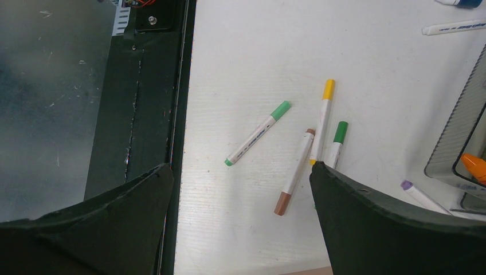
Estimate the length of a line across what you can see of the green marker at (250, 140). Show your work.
Actual size ~ 12.6 cm
Endpoints: (226, 165), (289, 102)
Size in the image = sqrt((289 - 226)**2 + (165 - 102)**2) = 89 px
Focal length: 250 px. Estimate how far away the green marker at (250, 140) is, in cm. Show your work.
Distance from the camera = focal length * actual size / size in the image = 250 * 12.6 / 89 = 35.4 cm
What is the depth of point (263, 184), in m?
0.34
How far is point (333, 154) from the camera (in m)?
0.33
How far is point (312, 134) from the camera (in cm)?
33.5
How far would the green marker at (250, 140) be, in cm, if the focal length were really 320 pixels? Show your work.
Distance from the camera = focal length * actual size / size in the image = 320 * 12.6 / 89 = 45.3 cm
